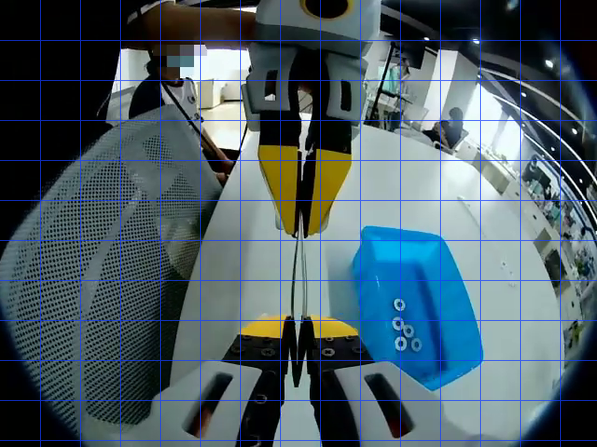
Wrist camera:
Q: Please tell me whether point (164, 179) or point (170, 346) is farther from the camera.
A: point (164, 179)
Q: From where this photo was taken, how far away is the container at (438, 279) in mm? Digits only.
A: 192
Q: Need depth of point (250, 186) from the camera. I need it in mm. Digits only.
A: 302
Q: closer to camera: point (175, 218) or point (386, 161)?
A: point (175, 218)
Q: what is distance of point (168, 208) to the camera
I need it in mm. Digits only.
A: 195
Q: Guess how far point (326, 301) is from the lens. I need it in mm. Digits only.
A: 188
